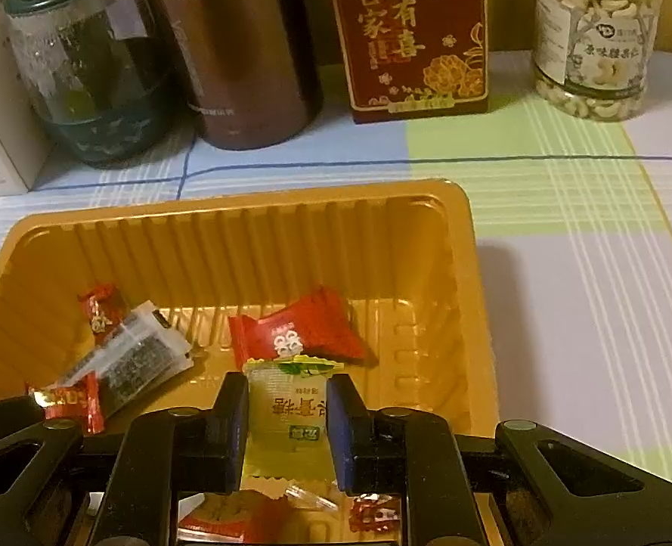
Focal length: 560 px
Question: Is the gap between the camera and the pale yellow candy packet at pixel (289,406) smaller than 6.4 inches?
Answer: yes

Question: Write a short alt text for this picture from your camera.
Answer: A robot gripper with a wrapped candy over a tray of snack packets on a checked tablecloth.

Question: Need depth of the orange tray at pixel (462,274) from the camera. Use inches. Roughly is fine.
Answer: 10 inches

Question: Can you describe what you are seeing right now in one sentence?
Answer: My black gripper is at a small wrapped sweet above a plastic tray of assorted wrapped snacks, on a table with a checked cloth and several containers at the back.

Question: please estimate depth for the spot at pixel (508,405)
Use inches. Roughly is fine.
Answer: 11 inches

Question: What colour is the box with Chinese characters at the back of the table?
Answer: Dark red with gold

